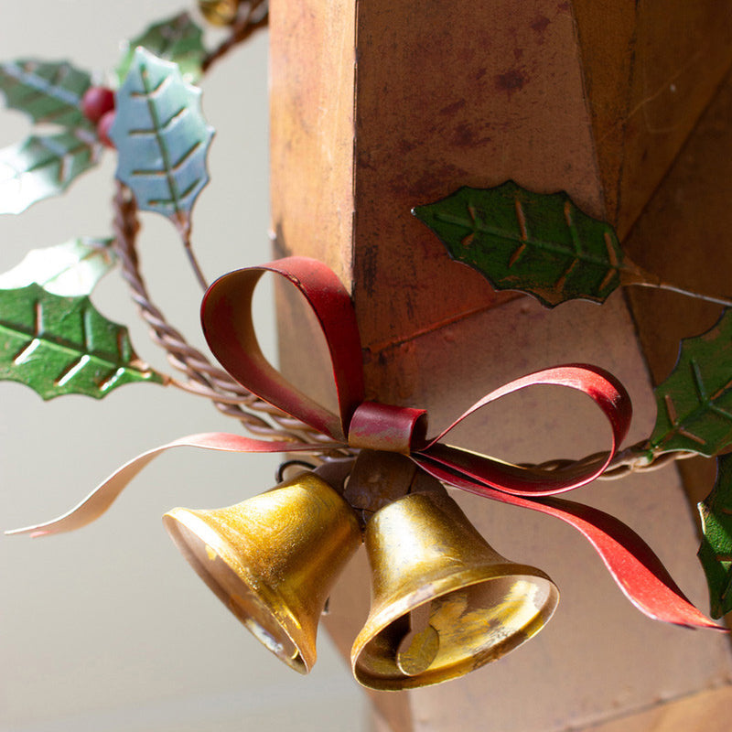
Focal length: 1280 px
camera-to-red ribbon tail at [140, 462] distance:
346 millimetres.
distance camera to the bow knot:
318 millimetres.
real distance pixel [339, 288] to the bow knot at [388, 428]:
42 millimetres.
